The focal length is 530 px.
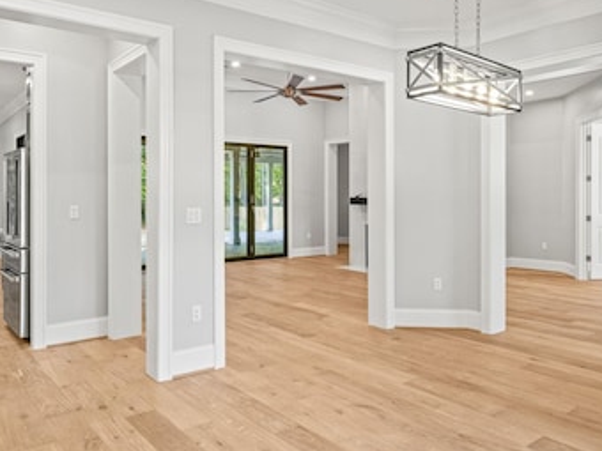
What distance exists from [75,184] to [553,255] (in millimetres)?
7285

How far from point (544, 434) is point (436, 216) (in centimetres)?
255

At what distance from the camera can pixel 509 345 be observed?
449 cm

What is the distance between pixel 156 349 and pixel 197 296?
1.49 feet

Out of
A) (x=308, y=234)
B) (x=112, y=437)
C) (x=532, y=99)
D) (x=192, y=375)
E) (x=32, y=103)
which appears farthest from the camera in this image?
(x=308, y=234)

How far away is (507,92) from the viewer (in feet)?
10.6

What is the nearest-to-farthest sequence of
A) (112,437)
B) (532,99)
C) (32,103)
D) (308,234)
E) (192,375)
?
1. (112,437)
2. (192,375)
3. (32,103)
4. (532,99)
5. (308,234)

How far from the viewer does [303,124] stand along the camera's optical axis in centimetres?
1105

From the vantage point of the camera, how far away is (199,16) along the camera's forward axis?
3.78m

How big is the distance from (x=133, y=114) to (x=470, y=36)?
318 centimetres

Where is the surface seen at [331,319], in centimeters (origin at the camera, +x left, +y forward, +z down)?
(-32, 547, 95)

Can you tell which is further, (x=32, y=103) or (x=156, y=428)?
(x=32, y=103)

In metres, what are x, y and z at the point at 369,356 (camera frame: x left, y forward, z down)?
(-0.54, 4.22, 1.03)

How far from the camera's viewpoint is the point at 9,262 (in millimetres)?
4964

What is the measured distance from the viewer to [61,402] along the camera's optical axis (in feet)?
11.0

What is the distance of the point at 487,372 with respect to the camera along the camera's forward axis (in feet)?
12.5

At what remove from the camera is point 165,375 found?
3716 millimetres

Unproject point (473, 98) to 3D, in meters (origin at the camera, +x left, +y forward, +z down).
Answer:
(-0.95, 2.88, -0.70)

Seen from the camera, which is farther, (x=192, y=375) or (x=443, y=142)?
(x=443, y=142)

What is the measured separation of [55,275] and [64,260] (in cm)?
14

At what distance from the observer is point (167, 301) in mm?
3735

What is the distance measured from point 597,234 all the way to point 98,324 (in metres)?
6.96
